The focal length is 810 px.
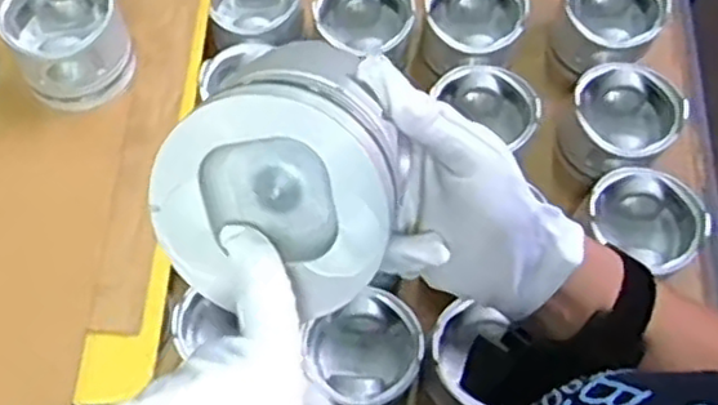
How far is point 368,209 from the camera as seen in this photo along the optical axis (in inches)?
13.04

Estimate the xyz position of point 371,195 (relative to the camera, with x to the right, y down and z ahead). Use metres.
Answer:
(0.005, -0.003, 0.329)

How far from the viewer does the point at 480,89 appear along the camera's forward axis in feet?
2.637

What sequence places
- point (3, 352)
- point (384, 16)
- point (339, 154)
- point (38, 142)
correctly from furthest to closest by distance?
point (384, 16) > point (38, 142) > point (3, 352) > point (339, 154)

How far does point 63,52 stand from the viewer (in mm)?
682

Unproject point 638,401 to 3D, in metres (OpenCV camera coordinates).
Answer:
(0.104, 0.074, 0.312)

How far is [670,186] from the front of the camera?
75.4 centimetres

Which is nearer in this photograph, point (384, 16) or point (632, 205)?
point (632, 205)

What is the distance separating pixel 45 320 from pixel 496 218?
44.1cm

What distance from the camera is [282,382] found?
0.306 m

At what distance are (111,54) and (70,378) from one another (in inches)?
11.14

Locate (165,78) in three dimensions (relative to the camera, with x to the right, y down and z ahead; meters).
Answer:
(-0.184, -0.118, 0.763)

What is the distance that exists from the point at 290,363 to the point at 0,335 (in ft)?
1.454

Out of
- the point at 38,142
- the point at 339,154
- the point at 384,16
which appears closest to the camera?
the point at 339,154

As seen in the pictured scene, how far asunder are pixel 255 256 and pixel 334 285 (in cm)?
3.5

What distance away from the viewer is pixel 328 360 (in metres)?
0.733

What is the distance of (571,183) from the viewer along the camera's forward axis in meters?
0.831

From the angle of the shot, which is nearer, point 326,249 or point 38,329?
point 326,249

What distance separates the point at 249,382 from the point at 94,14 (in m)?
0.539

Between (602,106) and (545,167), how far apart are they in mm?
85

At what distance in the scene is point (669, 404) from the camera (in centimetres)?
30.6

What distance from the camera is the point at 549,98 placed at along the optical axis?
2.826 ft

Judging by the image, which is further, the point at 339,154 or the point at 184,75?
the point at 184,75
